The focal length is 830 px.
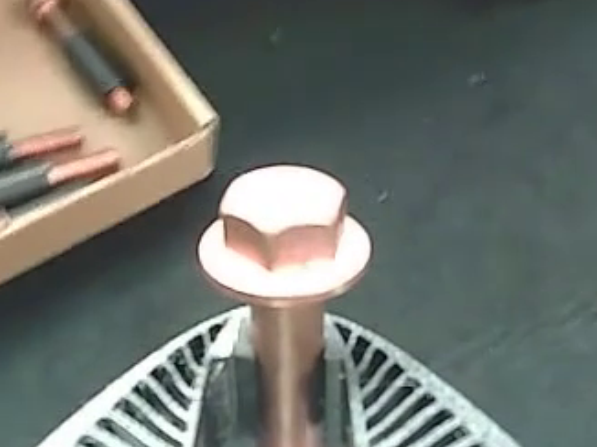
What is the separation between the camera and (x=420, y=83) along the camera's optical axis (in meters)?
0.412

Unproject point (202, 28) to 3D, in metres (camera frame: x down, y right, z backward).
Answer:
(-0.096, -0.047, -0.408)

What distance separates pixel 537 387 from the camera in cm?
34.4

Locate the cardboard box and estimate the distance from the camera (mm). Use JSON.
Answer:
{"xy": [173, 156], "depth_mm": 332}

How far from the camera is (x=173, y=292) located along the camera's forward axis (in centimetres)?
34.2

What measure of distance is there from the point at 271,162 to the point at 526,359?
0.463 feet

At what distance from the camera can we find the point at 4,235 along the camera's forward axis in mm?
303

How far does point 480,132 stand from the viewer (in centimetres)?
40.3

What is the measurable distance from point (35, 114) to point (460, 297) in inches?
7.92

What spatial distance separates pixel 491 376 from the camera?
13.52 inches

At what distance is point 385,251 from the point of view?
0.364m

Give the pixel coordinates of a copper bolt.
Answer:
[282, 231]

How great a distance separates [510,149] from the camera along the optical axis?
401 mm

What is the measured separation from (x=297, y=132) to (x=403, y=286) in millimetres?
89

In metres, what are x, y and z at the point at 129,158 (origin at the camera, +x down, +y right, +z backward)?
(-0.028, -0.073, -0.365)

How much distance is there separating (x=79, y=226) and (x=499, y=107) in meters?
0.212
